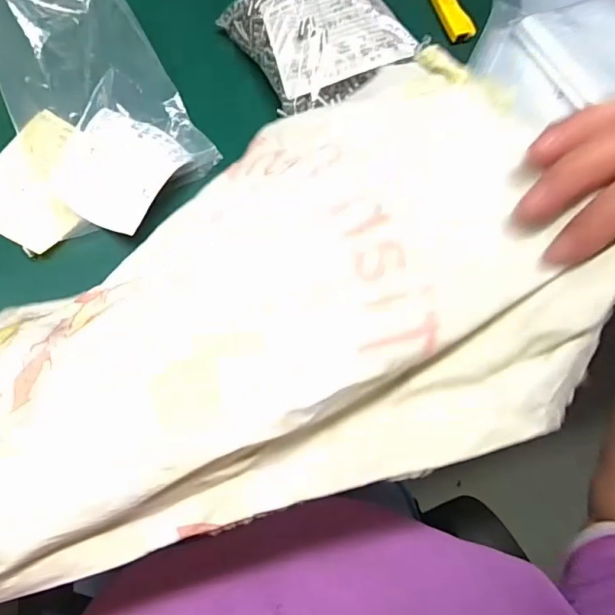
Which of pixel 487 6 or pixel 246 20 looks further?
pixel 487 6

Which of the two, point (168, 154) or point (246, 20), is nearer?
point (168, 154)

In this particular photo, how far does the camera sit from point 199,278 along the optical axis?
0.812 feet

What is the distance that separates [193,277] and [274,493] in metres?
0.124

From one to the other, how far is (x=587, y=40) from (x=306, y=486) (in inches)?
19.42

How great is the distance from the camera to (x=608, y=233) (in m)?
0.212

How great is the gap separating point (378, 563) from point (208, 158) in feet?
1.098

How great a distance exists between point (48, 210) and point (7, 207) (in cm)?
3.4

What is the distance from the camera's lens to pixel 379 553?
0.290 meters

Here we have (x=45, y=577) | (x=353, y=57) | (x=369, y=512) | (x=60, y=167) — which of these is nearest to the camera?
(x=45, y=577)

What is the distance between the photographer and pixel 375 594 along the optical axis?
0.257 metres

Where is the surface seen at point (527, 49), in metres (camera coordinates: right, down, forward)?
(0.194, -0.235, 0.488)

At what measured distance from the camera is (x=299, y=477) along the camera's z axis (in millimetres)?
186

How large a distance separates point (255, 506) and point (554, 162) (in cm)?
19.1

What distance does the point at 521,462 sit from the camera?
1.648ft

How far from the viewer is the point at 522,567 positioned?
266mm

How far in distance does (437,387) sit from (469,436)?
23 mm

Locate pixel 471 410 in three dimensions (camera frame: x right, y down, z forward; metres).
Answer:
(0.064, 0.043, 0.203)

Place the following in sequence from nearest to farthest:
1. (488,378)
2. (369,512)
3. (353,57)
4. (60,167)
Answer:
(488,378) → (369,512) → (60,167) → (353,57)

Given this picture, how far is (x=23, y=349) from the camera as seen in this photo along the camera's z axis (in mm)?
250

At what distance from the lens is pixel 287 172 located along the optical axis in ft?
0.948

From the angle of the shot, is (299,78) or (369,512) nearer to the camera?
(369,512)

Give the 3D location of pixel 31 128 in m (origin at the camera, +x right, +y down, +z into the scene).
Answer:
(-0.244, -0.156, 0.385)
